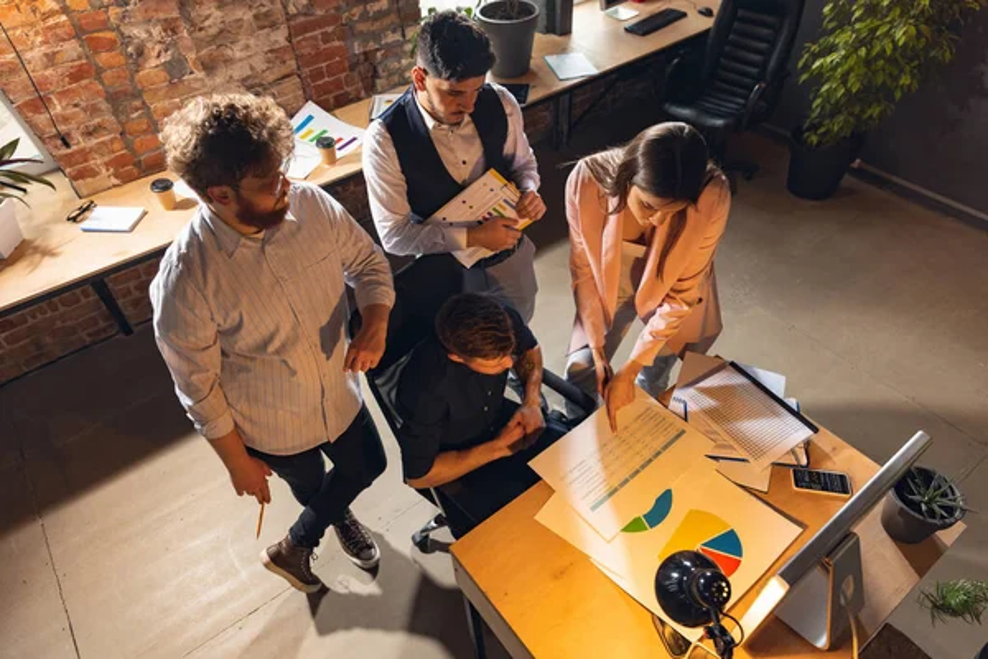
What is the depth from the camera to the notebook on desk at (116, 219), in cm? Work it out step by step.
Edge pixels: (79, 228), (145, 209)
Actual size across the line of sight ≈ 27.8 cm
Size in pixels = √((145 - 79)² + (228 - 209)²) = 69 px
Focal length ≈ 640 px
Distance = focal length × actual size / size in pixels = 640 × 27.8 / 69 = 257.9 cm
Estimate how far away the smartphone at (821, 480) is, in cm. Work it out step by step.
Edge pixels: (792, 477), (851, 486)
Actual size across the line of sight ≈ 14.8 cm
Size in pixels = √((851 - 792)² + (486 - 477)²) = 60 px
Distance = focal length × actual size / size in pixels = 640 × 14.8 / 60 = 157.9 cm
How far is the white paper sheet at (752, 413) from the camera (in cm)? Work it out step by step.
Edge pixels: (694, 361), (798, 445)
Actual size across the line of sight ≈ 36.1 cm
Size in pixels = √((798 - 694)² + (445 - 361)²) = 134 px
Distance = focal length × actual size / size in pixels = 640 × 36.1 / 134 = 172.4 cm
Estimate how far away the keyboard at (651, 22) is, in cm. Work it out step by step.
Edge pixels: (629, 33), (683, 10)
Actual size across the line of sight ≈ 33.9 cm
Size in pixels = √((683 - 629)² + (33 - 10)²) = 59 px
Distance = focal length × actual size / size in pixels = 640 × 33.9 / 59 = 367.7 cm
